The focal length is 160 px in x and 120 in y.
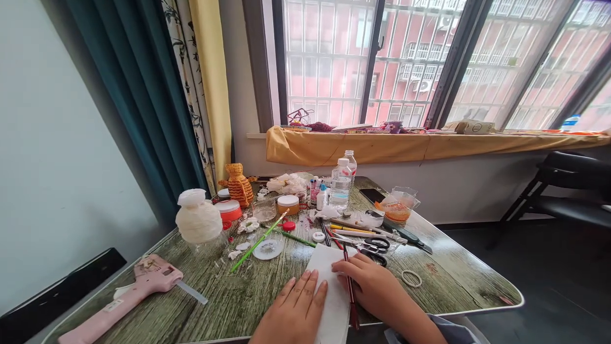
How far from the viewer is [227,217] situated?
0.449 metres

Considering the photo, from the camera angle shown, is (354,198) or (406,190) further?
(354,198)

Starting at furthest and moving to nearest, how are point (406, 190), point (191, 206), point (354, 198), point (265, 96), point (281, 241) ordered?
point (265, 96) > point (354, 198) > point (406, 190) > point (281, 241) > point (191, 206)

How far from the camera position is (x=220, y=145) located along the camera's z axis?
595 mm

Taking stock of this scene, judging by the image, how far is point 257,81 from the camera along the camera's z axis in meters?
0.633

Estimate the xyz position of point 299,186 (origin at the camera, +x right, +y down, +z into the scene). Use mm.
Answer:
(-19, 67, 536)

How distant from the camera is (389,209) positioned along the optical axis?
425 millimetres

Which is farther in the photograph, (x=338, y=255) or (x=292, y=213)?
(x=292, y=213)

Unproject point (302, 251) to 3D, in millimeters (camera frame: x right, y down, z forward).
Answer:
(-5, 227, 337)

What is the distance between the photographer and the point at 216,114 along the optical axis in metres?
0.549

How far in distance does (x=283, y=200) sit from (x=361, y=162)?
50.1 cm

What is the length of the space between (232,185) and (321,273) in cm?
36.8

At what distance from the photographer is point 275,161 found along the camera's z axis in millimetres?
675

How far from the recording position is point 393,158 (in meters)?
0.764

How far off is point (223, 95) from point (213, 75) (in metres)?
0.088

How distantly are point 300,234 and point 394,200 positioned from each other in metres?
0.279

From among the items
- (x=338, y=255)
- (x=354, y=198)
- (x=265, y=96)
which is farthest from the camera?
(x=265, y=96)

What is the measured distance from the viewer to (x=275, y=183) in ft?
1.803

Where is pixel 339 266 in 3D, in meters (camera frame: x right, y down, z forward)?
(0.057, 0.208, 0.253)

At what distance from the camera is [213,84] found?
0.502 m

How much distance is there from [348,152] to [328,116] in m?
0.964

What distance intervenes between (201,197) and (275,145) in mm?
397

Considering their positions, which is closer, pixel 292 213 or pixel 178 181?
pixel 292 213
